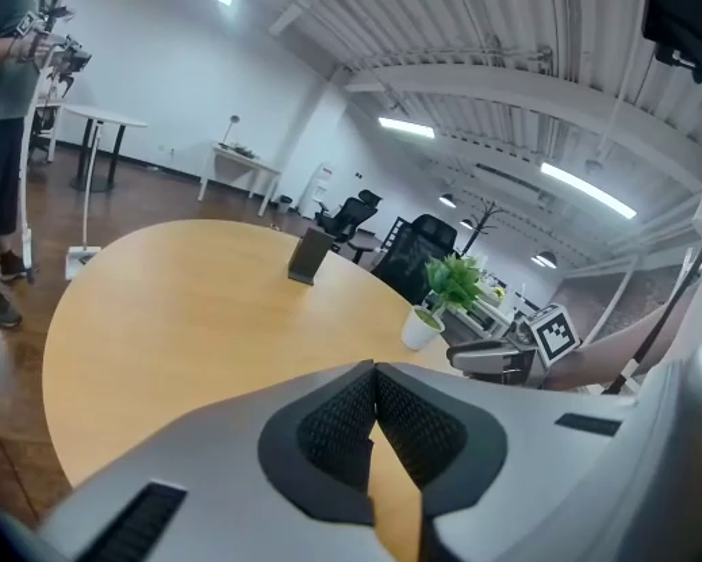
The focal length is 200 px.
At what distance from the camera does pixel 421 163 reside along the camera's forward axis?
4.842 m

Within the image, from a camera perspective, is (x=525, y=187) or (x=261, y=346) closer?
(x=261, y=346)

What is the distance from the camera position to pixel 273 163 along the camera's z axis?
134.69 inches

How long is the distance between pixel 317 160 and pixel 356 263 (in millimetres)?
3323

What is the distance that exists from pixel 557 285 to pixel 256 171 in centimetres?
697.9

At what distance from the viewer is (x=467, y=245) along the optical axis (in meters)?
2.174

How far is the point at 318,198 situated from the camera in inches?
164.24

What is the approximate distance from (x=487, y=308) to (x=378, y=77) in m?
3.373

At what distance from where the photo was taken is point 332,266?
82.1 cm

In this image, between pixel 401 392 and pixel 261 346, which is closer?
pixel 401 392

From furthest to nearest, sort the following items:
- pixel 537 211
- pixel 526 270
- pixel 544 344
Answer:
pixel 526 270
pixel 537 211
pixel 544 344

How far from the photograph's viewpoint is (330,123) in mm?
3274

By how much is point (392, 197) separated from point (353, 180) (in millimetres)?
1288

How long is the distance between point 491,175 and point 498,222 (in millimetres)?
1386

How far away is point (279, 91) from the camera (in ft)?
8.367

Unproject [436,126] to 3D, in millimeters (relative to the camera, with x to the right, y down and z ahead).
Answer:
(1717, -3183, 3268)

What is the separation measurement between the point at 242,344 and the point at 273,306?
13.5 centimetres

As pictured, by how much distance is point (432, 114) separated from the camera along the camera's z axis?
2887 mm

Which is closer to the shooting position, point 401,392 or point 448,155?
point 401,392

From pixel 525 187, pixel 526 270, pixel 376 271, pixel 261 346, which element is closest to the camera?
pixel 261 346

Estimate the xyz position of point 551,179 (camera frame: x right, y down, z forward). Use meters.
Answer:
(3.350, -1.631, 2.206)

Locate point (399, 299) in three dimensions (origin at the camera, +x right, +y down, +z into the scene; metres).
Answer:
(0.209, 0.085, 0.868)

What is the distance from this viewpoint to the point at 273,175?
139.23 inches
